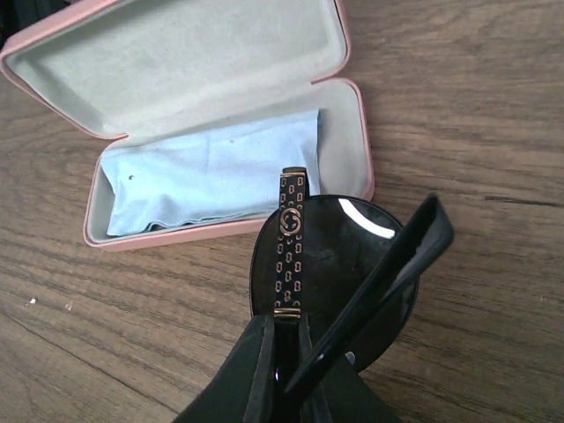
Camera-wise, the point at (467,281) or the point at (97,378), which is closer? point at (467,281)
Depth of the point at (532,196) from the viewer in inches? Number only. 5.2
Could you figure out which of the point at (156,246) and the point at (518,319) is farther away? point at (156,246)
Can you tell how far the point at (408,182) is from the camera in inches? Number only. 6.0
How far does the camera sit from the point at (503,63) in inches? Number only. 6.1
How far is it from the point at (467,281) over to the point at (518,319) in inches? Number only. 0.8
The point at (532,196) is how far from the point at (503,63) in inches? Number only. 2.6
